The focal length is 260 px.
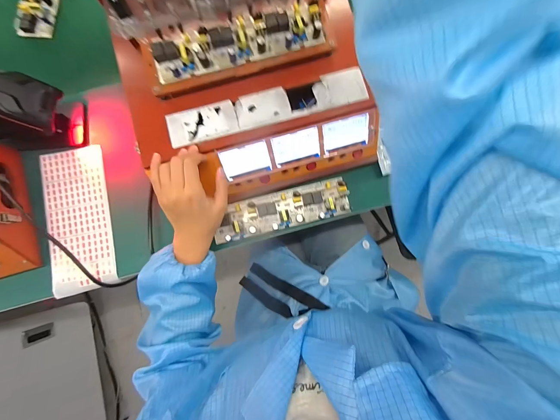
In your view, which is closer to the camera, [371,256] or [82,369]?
[371,256]

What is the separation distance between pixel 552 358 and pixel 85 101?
653 millimetres

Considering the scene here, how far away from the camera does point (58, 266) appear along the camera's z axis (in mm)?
444

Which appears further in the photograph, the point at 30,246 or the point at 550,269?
the point at 30,246

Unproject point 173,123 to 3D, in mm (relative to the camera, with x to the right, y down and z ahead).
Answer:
(-155, -126, 380)

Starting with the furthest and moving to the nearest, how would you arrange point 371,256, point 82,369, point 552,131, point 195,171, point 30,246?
point 82,369 → point 371,256 → point 30,246 → point 195,171 → point 552,131

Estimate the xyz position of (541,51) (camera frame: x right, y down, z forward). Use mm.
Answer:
(134, -81, 132)

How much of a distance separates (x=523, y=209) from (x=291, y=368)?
8.61 inches

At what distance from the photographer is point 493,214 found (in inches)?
6.21

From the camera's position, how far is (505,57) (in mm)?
136

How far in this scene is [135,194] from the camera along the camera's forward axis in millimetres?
504

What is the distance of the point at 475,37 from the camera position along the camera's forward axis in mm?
138

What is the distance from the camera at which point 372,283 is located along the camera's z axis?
1.783 feet

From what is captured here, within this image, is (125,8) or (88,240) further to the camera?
(88,240)

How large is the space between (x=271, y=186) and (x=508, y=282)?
13.27 inches

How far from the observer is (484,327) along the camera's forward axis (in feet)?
0.52

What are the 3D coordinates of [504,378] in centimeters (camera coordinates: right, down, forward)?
(12.7, 9.5, 14.6)

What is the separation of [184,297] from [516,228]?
386 millimetres

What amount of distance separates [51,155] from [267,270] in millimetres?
470

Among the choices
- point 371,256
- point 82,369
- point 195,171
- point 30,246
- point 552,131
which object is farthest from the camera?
point 82,369

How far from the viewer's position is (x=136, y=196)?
0.51 meters

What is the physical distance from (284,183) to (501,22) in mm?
332

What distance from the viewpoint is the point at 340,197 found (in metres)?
0.45
